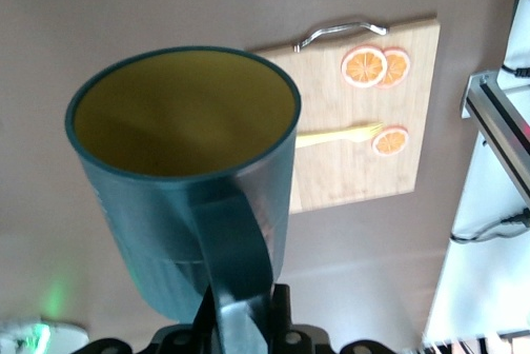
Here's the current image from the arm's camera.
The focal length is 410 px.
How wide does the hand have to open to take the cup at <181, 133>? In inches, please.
Approximately 3 in
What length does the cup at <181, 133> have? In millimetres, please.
Approximately 108 mm
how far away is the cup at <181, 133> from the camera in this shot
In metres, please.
Approximately 0.18 m
